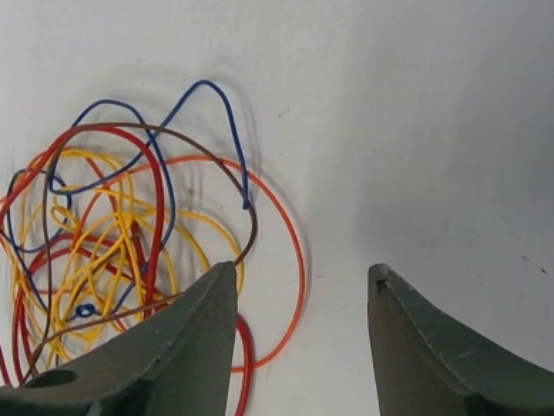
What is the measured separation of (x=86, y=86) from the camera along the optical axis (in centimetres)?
28.8

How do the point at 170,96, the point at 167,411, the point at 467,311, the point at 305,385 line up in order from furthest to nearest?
the point at 170,96
the point at 305,385
the point at 467,311
the point at 167,411

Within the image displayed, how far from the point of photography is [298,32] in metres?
0.201

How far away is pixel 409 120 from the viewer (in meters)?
0.176

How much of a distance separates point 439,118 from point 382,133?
0.80 inches

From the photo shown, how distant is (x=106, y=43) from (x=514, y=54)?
0.644ft

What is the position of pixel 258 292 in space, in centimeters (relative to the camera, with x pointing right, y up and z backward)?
(-0.7, -3.4, -22.4)

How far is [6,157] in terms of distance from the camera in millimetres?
348

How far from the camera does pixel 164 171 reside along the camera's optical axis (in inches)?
9.15

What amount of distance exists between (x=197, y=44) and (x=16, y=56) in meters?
0.154

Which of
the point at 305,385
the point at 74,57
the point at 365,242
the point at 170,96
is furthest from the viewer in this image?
the point at 74,57

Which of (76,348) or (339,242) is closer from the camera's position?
(339,242)

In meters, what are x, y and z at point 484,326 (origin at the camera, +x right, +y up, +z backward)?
(0.063, -0.036, -0.166)

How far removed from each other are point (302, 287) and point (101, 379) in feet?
0.451

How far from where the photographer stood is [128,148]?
266 millimetres

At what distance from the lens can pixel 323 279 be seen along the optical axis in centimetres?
20.2

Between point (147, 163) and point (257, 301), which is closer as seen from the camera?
point (257, 301)

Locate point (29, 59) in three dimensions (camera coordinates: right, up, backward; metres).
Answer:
(-0.140, 0.084, -0.321)

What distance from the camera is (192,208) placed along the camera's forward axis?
0.243 m

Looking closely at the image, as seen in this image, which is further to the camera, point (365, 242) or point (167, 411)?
point (365, 242)

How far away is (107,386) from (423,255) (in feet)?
0.416

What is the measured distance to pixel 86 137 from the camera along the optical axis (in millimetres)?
288

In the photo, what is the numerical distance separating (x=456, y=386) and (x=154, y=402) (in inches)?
1.49
